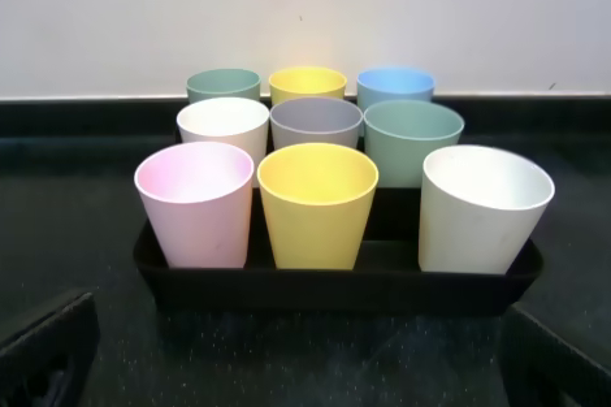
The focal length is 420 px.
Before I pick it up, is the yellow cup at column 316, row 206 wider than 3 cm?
yes

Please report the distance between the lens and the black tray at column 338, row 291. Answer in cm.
27 cm

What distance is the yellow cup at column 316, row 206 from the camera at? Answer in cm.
24 cm

